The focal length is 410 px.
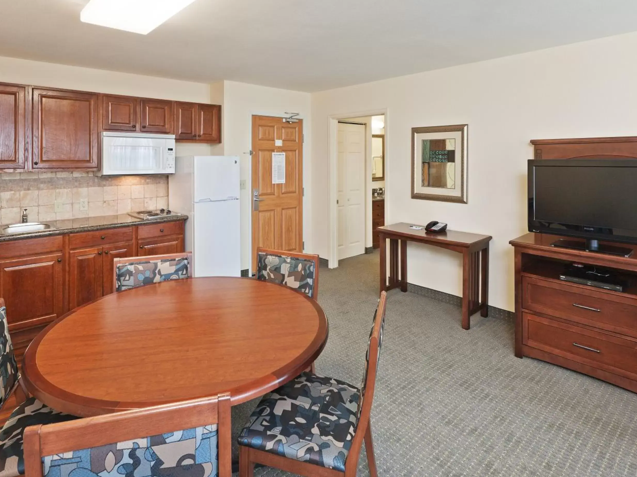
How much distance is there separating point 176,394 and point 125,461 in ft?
1.35

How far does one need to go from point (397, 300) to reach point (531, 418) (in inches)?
88.3

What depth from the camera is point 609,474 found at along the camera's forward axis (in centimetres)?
208

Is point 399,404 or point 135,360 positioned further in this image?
point 399,404

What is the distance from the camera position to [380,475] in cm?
201

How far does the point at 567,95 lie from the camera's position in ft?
11.7

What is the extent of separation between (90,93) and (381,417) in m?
3.80

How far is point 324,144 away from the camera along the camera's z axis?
5699 mm

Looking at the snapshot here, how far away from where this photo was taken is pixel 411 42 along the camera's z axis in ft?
11.3

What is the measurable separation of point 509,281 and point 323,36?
9.17 ft

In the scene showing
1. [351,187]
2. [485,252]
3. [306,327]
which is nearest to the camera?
[306,327]

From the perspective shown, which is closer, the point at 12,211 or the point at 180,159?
the point at 12,211

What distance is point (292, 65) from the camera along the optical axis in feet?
13.5

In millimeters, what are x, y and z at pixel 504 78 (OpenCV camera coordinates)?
(1710, -1479, 3929)

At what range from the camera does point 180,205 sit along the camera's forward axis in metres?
4.60

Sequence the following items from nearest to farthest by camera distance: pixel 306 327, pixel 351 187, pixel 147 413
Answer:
pixel 147 413, pixel 306 327, pixel 351 187

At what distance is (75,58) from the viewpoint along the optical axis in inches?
147

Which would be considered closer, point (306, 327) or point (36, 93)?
point (306, 327)

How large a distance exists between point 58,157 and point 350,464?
371cm

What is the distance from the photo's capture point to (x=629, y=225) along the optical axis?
2.91 metres

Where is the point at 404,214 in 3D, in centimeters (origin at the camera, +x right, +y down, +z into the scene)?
(100, -28, 488)

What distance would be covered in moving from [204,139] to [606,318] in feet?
13.5

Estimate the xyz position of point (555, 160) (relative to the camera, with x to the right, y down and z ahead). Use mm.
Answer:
(1780, -587, 3223)
